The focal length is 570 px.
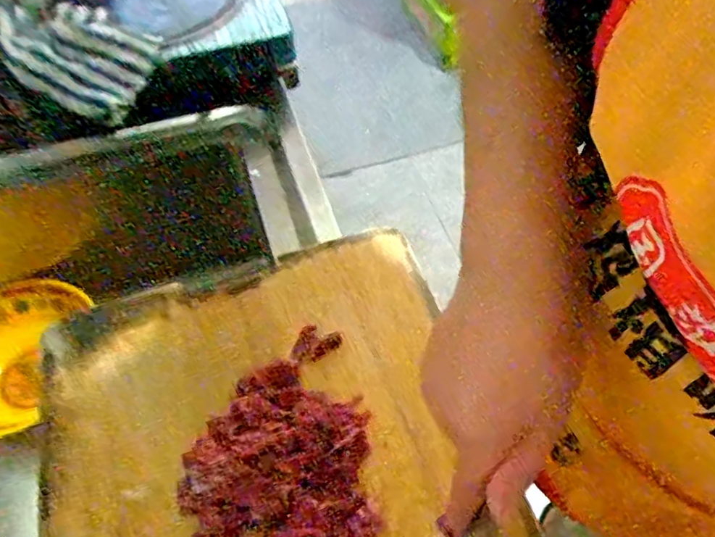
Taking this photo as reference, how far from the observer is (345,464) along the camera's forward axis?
1.295ft

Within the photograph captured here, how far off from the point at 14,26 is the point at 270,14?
0.245m

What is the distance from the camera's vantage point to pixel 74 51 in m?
0.565

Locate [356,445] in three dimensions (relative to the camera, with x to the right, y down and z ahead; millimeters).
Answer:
(-1, 126, 401)

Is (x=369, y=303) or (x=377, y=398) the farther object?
(x=369, y=303)

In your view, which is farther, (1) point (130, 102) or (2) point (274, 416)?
(1) point (130, 102)

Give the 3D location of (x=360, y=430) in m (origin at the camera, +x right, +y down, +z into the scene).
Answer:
(0.002, 0.117, 0.407)

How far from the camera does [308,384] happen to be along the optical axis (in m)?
0.429

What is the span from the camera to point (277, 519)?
371 mm

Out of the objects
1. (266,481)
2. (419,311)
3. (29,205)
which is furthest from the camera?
(29,205)

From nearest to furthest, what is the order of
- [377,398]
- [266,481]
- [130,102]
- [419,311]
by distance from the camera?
1. [266,481]
2. [377,398]
3. [419,311]
4. [130,102]

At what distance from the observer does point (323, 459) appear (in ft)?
1.292

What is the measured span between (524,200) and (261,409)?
0.769 feet

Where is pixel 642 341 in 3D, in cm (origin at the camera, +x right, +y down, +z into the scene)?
(13.9, 3.6, 26.9)

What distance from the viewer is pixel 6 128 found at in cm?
57.4

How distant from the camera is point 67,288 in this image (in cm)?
72.0

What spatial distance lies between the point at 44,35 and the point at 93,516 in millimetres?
442

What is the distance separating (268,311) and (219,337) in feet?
0.146

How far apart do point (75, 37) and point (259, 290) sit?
320 millimetres

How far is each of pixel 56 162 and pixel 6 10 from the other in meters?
0.146

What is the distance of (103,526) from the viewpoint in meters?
0.389

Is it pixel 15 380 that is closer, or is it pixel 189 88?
pixel 189 88

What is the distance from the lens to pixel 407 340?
450 millimetres
